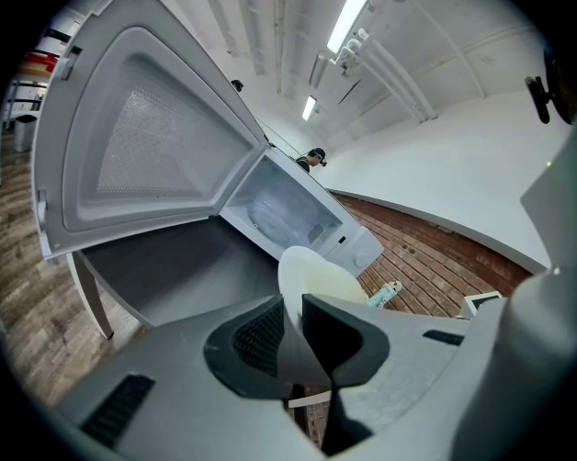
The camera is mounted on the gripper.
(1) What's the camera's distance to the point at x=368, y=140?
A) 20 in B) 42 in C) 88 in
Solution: C)
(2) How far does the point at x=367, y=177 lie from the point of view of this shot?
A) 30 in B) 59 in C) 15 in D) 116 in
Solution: B)
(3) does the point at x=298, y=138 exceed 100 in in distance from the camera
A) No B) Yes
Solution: B)
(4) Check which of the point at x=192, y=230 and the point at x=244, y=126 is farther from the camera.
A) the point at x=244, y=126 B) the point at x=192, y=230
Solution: B)
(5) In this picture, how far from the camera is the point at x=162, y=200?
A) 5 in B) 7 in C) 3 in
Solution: B)
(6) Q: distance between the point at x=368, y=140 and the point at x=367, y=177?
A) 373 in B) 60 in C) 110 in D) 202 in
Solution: B)
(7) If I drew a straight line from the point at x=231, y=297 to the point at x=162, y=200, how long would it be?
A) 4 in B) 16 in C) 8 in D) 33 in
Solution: C)
